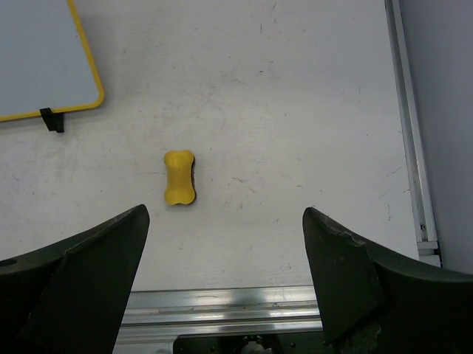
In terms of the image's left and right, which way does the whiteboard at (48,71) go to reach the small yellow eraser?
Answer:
right
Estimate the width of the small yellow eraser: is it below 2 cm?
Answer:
No.
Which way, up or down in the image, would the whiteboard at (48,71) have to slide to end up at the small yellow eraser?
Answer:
down
